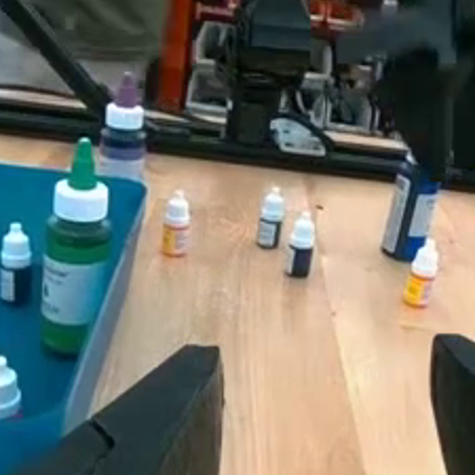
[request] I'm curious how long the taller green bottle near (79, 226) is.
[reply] 11.5cm
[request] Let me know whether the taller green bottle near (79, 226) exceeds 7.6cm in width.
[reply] no
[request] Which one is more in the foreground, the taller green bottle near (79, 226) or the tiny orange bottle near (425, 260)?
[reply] the taller green bottle
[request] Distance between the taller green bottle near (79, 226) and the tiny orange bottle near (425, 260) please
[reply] 24.8cm
